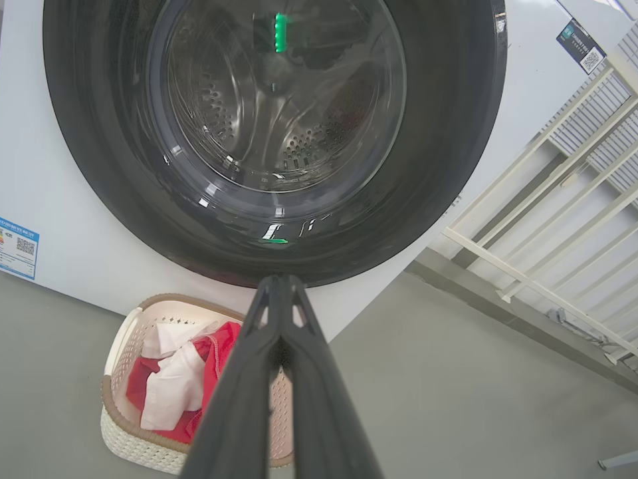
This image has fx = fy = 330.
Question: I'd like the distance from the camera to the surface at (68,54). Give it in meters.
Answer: 0.290 metres.

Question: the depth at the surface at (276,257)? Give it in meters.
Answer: 0.451 metres.

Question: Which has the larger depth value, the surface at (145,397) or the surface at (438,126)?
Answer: The surface at (145,397).

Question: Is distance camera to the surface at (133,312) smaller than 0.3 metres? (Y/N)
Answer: N.

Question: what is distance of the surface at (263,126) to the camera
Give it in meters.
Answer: 0.424 metres.

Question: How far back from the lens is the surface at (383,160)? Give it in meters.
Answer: 0.409 metres.

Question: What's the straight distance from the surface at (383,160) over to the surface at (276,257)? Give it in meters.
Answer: 0.188 metres.

